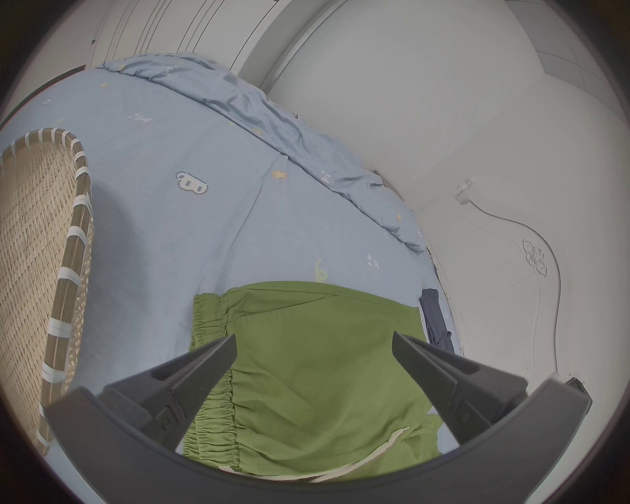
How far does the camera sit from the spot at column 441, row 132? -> 1095 mm, roughly.
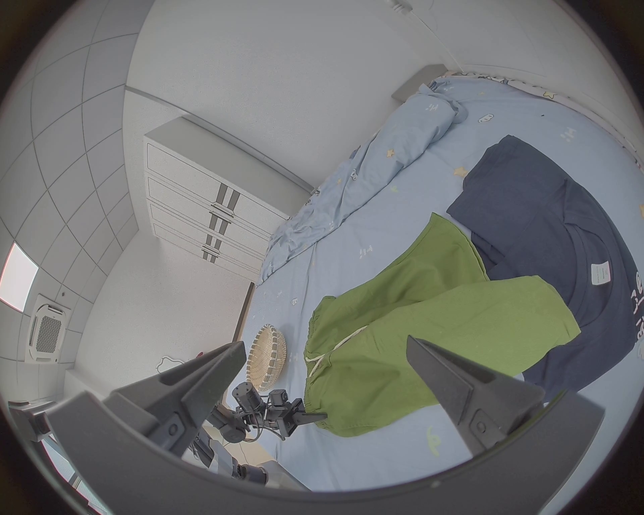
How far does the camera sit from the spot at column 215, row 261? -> 2204 mm, roughly.
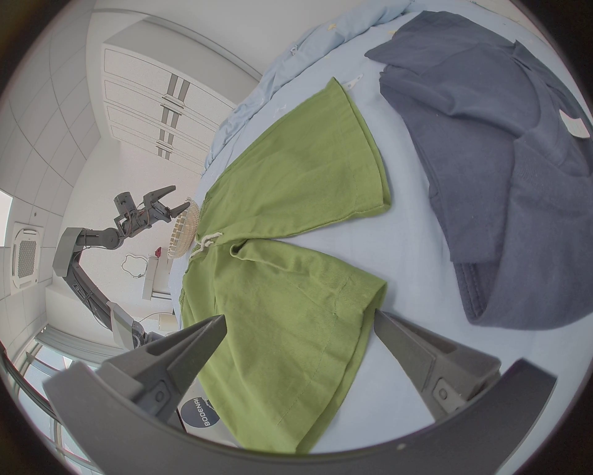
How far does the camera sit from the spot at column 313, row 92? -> 252 mm, roughly.
